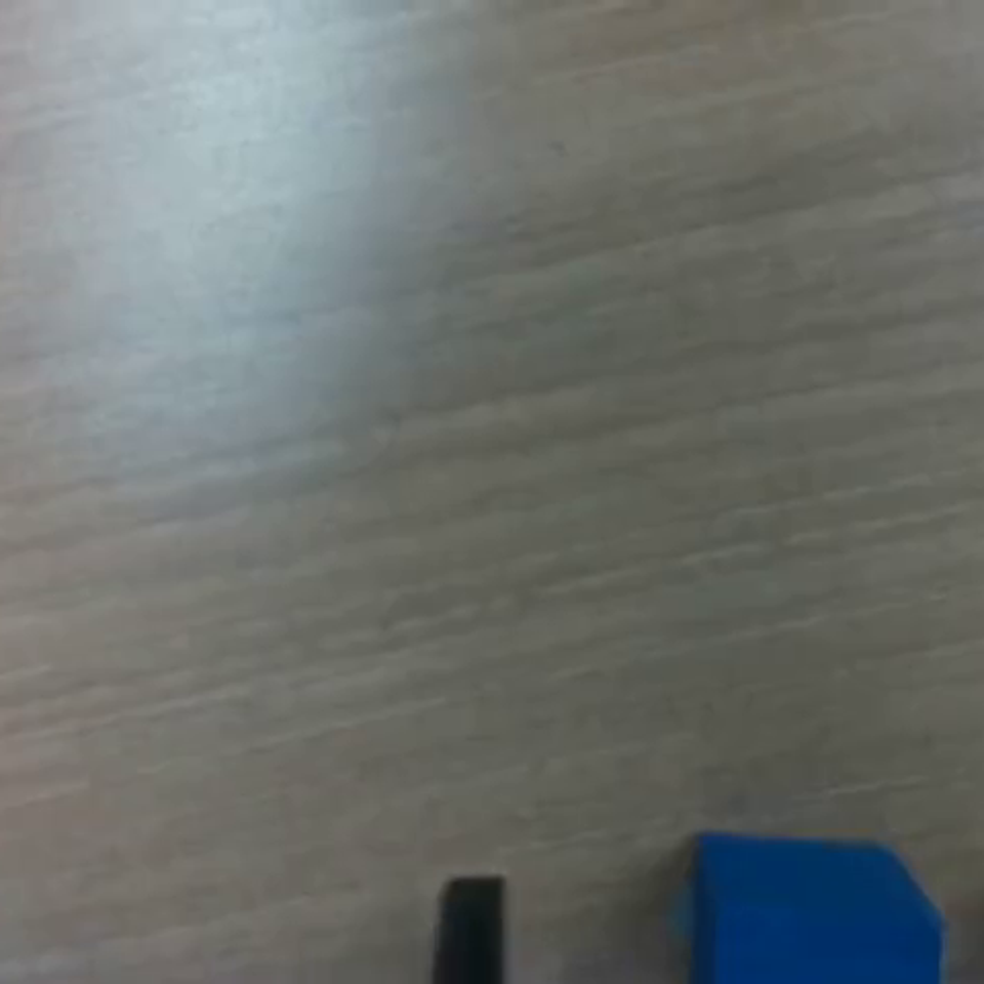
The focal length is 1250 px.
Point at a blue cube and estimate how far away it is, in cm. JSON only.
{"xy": [788, 911], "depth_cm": 14.1}
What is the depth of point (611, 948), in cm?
16.8
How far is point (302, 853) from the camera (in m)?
0.170
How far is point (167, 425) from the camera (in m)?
0.171
